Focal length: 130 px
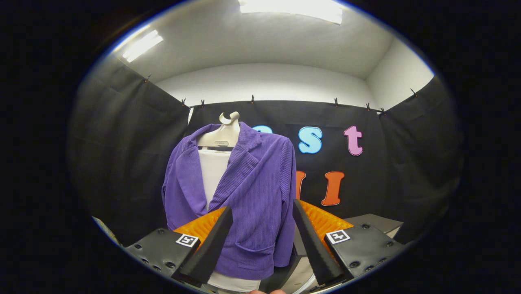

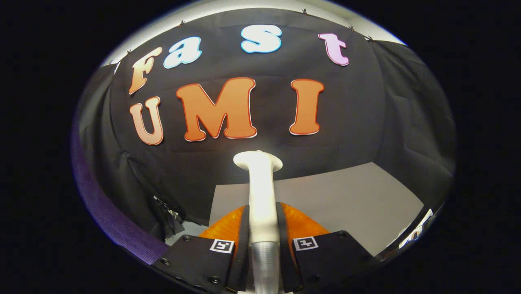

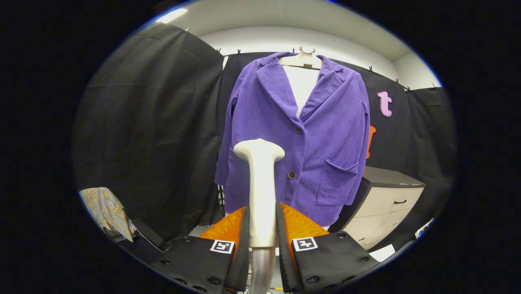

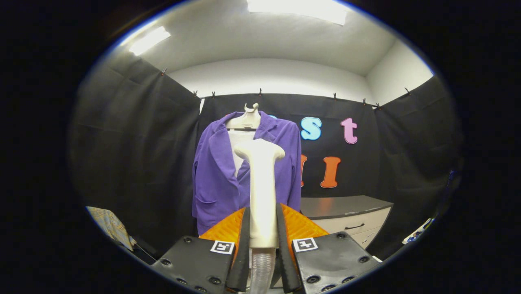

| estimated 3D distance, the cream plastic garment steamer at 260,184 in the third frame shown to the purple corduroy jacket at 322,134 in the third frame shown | 24 cm |
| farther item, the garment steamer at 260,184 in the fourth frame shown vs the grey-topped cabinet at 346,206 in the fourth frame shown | the grey-topped cabinet |
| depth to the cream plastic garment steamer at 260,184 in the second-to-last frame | 14 cm |
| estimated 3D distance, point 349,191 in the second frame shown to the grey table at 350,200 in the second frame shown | 3 cm |
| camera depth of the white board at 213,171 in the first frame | 37 cm |
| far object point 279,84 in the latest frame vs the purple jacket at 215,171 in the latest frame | point 279,84 in the latest frame |
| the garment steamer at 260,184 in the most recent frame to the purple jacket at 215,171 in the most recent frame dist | 40 cm |
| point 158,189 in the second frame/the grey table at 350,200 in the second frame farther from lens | point 158,189 in the second frame |
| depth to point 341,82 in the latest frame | 168 cm |
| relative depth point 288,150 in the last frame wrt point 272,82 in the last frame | -127 cm |
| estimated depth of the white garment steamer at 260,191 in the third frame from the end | 14 cm |
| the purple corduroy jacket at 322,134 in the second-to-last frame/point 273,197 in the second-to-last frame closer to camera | point 273,197 in the second-to-last frame |
